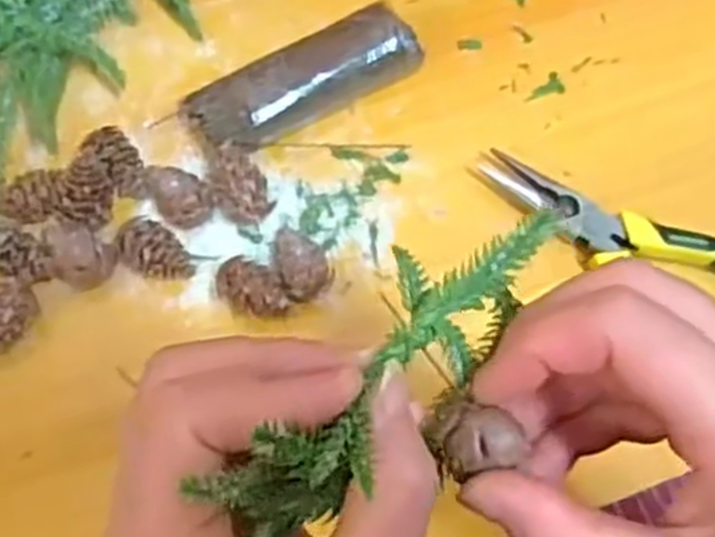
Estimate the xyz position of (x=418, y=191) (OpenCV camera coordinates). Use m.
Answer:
(0.029, -0.036, 0.425)

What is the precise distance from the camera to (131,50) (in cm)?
45.7

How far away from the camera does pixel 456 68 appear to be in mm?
452

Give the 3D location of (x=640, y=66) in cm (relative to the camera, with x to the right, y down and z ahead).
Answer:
(14.4, -10.3, 45.2)

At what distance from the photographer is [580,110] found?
0.444m

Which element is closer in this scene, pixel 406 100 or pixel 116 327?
pixel 116 327

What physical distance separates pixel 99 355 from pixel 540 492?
242 mm

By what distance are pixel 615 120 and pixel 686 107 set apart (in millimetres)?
37

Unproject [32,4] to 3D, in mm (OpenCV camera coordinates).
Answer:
(-156, -127, 435)

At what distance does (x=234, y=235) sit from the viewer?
0.414 m

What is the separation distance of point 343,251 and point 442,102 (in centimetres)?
9.5

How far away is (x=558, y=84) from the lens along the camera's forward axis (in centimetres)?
44.7

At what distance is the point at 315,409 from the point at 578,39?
0.330 m

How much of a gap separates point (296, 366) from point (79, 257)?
0.730 feet

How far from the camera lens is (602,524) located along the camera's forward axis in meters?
0.208

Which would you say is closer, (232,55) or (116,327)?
(116,327)

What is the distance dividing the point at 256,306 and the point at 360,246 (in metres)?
0.057

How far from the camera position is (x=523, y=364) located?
0.668 ft

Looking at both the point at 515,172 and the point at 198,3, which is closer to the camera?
the point at 515,172

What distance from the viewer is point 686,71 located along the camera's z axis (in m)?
0.449

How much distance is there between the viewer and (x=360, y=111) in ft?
1.454
